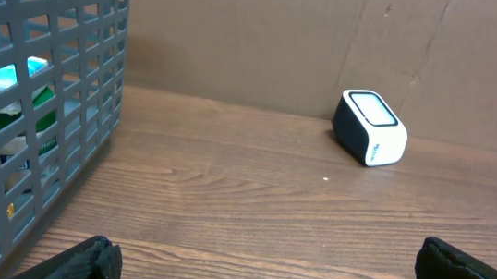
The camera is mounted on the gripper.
Query: What two moves in the plane normal to the approach direction would put the TCP in line with the grey basket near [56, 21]?
Result: 13.6 cm left; 6.0 cm up
Query: How much farther forward along the tool axis is the grey basket than the fingertips?
Result: 14.7 cm
